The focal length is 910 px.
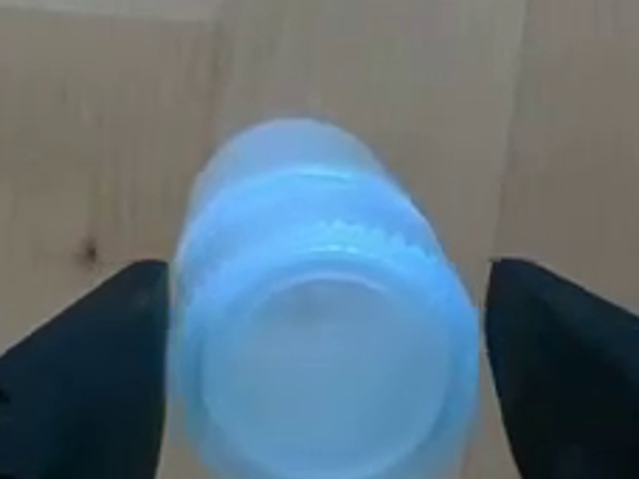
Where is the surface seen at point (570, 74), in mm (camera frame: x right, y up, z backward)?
(40, 27, -149)

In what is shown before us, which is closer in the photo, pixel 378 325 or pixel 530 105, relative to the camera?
pixel 378 325

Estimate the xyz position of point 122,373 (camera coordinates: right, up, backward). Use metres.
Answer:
(-0.018, -0.012, -0.082)

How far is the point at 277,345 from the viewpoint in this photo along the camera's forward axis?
9.1 centimetres

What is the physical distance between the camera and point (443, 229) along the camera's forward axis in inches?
6.06

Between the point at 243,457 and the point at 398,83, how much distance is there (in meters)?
0.07

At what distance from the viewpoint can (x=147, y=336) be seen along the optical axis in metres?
0.09

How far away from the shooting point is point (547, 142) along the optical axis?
0.497ft

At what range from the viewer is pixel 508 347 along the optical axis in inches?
3.87

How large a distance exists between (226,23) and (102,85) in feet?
0.07

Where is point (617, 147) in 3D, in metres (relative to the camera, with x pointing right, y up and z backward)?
(0.049, 0.015, -0.153)

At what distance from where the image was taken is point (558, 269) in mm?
158

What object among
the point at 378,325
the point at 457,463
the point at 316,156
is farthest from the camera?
the point at 457,463

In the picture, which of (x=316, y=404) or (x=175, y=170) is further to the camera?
(x=175, y=170)

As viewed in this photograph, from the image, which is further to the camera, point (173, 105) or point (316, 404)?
point (173, 105)

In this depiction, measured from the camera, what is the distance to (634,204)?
15.6 cm

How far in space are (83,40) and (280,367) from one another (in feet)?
0.24

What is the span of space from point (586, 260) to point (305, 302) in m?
0.08

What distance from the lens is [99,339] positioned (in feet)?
0.27

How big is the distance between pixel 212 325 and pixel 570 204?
0.276ft

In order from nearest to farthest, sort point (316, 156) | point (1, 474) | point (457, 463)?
point (1, 474), point (316, 156), point (457, 463)

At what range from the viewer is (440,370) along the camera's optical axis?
0.307ft
